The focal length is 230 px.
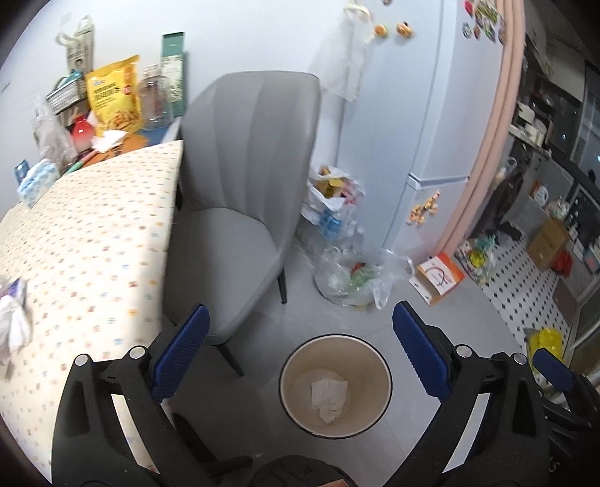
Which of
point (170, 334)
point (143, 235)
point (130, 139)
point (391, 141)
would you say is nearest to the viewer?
point (170, 334)

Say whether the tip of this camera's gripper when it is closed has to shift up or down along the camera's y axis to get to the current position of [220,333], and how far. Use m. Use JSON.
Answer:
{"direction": "down", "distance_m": 0.178}

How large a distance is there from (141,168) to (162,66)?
22.11 inches

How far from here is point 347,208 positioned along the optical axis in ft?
3.345

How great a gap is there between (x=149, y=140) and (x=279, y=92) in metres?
0.390

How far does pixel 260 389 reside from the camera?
72.9 cm

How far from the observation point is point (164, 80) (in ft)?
1.704

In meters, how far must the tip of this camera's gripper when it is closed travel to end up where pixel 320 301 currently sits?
0.947

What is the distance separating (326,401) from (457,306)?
0.922 meters

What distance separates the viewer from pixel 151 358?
61mm

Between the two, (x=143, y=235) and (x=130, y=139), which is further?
(x=130, y=139)

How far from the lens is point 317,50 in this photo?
2.510 ft

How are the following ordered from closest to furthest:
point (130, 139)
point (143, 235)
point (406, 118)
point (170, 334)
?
point (170, 334) → point (143, 235) → point (130, 139) → point (406, 118)

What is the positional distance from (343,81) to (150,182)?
91.9 cm

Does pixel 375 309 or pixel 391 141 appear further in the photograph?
pixel 375 309

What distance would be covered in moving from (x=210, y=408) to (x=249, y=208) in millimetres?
761

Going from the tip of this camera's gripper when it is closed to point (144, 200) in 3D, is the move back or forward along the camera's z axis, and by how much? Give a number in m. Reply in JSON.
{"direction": "forward", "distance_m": 0.156}

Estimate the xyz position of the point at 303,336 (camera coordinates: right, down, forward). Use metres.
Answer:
(0.014, 0.403, 0.909)

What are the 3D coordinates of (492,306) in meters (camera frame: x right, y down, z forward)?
(1.185, 0.412, 1.004)

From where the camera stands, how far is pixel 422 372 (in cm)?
7.1

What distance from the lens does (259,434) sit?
0.598 metres

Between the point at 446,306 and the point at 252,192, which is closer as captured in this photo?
the point at 252,192

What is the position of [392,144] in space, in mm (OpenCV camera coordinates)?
(360, -372, 792)

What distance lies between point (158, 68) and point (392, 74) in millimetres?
820

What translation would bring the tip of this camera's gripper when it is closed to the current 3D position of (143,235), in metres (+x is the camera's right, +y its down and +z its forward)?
(-0.190, -0.040, 0.104)

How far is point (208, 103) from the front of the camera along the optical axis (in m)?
0.609

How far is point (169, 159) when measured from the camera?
0.397m
